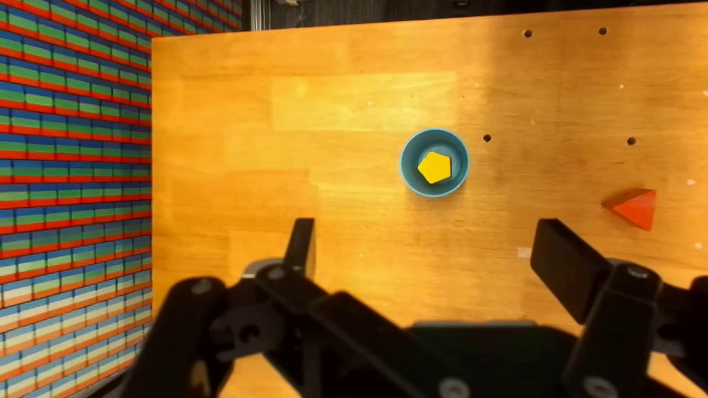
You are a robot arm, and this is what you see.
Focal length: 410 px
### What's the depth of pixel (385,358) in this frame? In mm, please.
Roughly 76 mm.

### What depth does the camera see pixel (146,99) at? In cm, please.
Depth: 83.7 cm.

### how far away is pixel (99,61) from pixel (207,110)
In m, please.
They're about 0.272 m apart.

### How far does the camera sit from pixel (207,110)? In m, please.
I'd estimate 0.630 m.

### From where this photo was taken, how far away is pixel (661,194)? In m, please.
Maybe 0.470 m.

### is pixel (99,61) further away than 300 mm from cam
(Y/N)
Y.

